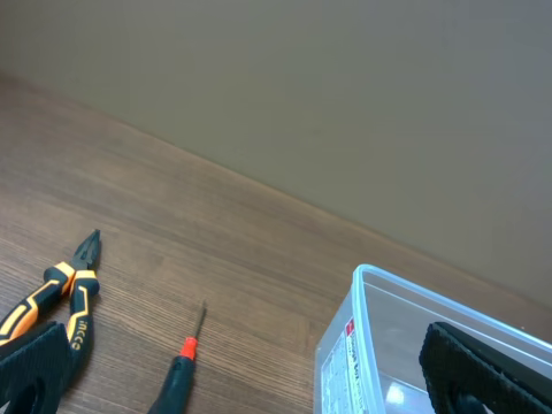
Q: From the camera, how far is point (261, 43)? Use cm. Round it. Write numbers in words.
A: fifty-five centimetres
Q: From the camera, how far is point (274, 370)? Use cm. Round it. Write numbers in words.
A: thirty-one centimetres
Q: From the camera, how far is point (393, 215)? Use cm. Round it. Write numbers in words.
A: sixty-five centimetres
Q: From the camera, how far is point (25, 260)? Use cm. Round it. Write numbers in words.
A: thirty centimetres
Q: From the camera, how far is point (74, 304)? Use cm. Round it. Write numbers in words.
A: twenty-six centimetres
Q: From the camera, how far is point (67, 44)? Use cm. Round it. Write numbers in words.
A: fifty-seven centimetres
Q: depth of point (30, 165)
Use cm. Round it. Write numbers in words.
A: forty-one centimetres
